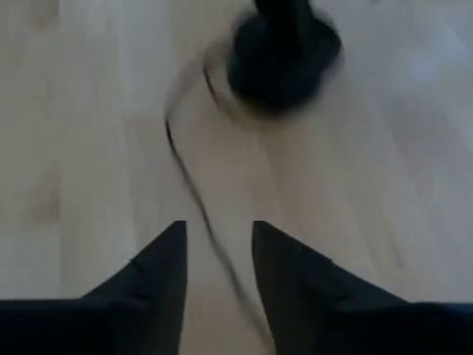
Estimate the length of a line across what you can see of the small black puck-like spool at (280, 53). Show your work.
Real size ≈ 6.3 cm
Edge pixels: (238, 28), (321, 77)
Size in pixels = sqrt((321 - 238)^2 + (77 - 28)^2) = 96 px
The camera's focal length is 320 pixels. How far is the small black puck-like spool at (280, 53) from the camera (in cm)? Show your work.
Distance from the camera = focal length * real size / size in pixels = 320 * 6.3 / 96 = 21.0 cm
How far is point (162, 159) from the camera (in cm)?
20.1
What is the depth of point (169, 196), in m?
0.192
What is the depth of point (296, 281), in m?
0.070
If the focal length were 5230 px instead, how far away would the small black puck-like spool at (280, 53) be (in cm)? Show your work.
Distance from the camera = focal length * real size / size in pixels = 5230 * 6.3 / 96 = 343.2 cm
